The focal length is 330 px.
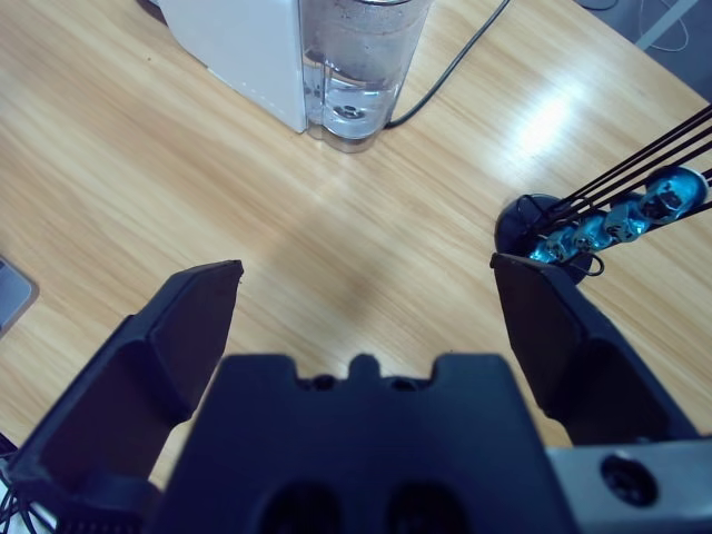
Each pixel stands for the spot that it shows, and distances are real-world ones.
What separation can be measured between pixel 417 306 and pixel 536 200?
0.182 metres

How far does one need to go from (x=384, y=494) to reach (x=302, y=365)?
0.915ft

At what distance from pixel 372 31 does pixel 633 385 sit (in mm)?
241

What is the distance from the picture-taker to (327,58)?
245mm

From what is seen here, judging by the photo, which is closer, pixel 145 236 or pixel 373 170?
pixel 145 236

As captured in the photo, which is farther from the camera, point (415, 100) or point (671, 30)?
point (671, 30)

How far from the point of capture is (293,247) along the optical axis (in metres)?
0.328

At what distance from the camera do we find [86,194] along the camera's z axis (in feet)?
1.023

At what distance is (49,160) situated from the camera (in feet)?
1.028

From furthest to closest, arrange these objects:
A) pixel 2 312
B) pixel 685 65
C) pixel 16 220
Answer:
pixel 685 65 > pixel 16 220 > pixel 2 312

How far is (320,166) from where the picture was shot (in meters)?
0.350

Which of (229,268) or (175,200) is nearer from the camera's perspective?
(229,268)

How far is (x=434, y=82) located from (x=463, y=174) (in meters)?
0.120

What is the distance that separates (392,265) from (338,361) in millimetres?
109

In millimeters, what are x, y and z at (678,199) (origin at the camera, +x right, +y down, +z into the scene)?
(195, -51, 201)

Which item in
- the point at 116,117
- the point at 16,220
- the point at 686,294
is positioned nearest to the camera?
the point at 16,220

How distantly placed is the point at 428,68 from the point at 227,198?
281mm

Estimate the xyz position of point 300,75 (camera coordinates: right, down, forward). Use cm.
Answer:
(-5.3, -17.2, 27.4)

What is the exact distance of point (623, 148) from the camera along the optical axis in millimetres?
408

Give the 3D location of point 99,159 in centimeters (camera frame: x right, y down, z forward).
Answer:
(-26.0, -12.0, 32.0)

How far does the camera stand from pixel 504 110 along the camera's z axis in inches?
15.57

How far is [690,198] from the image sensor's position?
0.654 ft

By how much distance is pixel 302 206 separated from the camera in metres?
0.339
